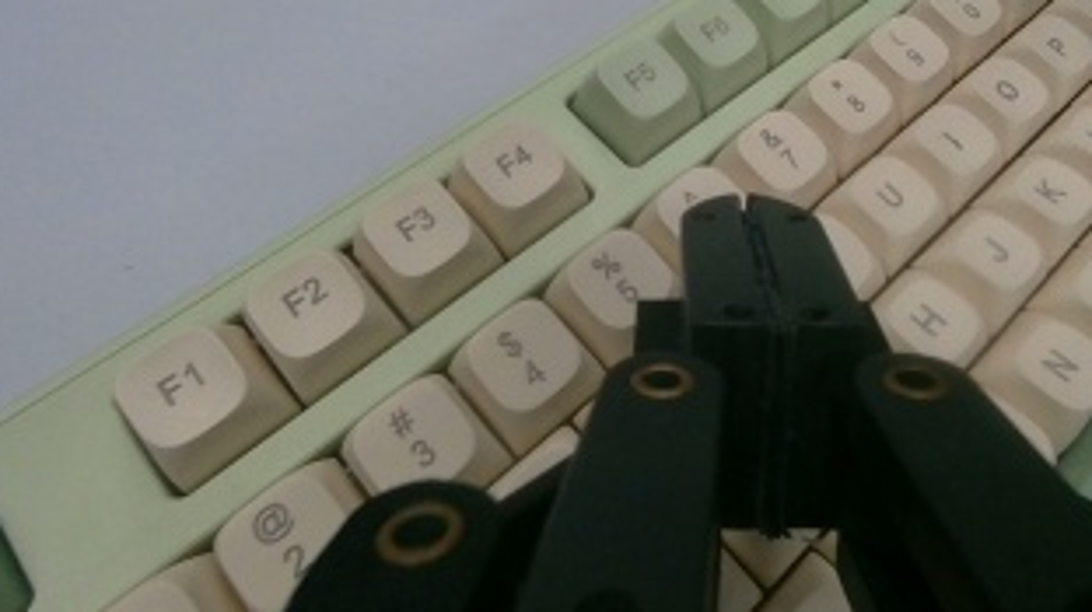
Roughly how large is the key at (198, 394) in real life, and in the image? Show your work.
Physical span ≈ 1.9 cm
Edges: (161, 342), (240, 453)
Span in the image = √((240 − 161)² + (453 − 342)²) = 136 px
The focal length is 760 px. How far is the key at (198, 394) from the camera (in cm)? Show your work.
Depth = focal length × physical span / span in the image = 760 × 1.9 / 136 = 10.6 cm
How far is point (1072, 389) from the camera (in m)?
0.12
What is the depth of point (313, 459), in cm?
11.0
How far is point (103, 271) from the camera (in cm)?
15.5
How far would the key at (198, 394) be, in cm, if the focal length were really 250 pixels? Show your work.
Depth = focal length × physical span / span in the image = 250 × 1.9 / 136 = 3.5 cm
